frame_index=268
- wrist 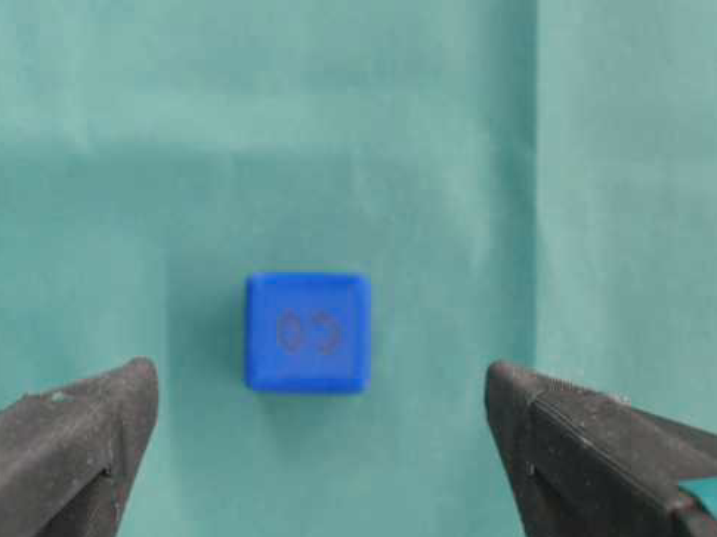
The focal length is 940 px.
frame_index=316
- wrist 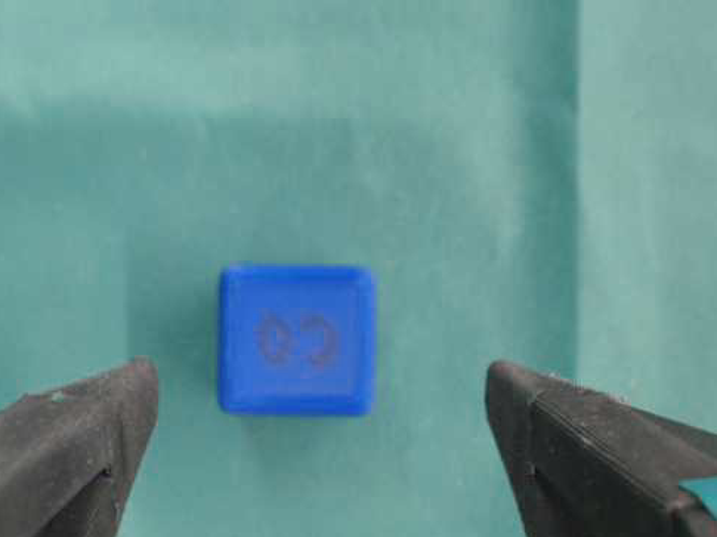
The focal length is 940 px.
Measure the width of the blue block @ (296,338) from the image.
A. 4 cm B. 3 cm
A
